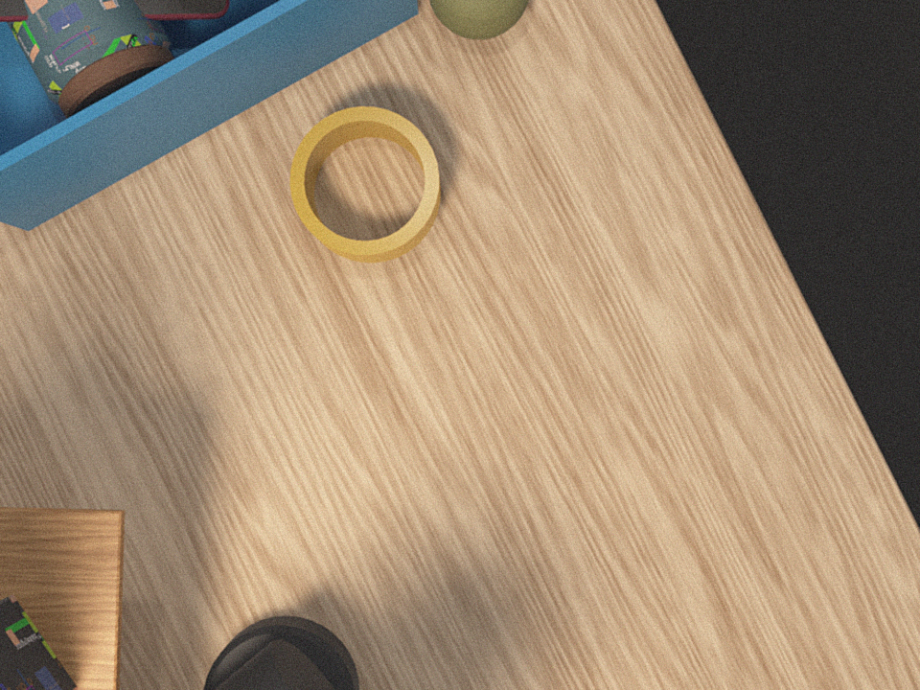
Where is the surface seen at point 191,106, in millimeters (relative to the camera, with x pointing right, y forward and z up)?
(-166, 667, 147)

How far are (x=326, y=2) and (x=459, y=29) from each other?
0.099 m

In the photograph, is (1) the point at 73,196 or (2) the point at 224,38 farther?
(1) the point at 73,196

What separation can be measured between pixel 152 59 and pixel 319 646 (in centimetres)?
37.8

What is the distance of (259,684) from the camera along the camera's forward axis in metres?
0.596

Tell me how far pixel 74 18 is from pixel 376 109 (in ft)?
0.610

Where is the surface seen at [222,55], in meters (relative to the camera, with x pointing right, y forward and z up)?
(-0.136, 0.617, 0.166)

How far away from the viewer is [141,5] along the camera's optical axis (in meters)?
0.663

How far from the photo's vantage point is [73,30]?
0.640 m

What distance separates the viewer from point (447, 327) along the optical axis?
0.722 m

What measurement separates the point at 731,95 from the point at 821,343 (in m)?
0.803

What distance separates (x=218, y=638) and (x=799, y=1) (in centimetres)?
115.8

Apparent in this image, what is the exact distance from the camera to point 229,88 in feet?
2.205

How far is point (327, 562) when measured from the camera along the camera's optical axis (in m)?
0.718

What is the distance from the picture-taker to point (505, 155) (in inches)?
28.55

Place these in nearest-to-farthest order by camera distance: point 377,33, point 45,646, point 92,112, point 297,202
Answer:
point 45,646
point 92,112
point 297,202
point 377,33

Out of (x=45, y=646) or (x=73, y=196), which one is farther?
(x=73, y=196)

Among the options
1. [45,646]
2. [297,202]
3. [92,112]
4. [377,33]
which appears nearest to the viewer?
[45,646]

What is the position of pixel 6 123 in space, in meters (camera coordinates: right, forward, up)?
(-0.304, 0.723, 0.149)

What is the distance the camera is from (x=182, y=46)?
0.724 meters

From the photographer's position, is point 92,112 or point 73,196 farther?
point 73,196

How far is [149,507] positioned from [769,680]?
1.401ft

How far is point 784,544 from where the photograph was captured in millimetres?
718
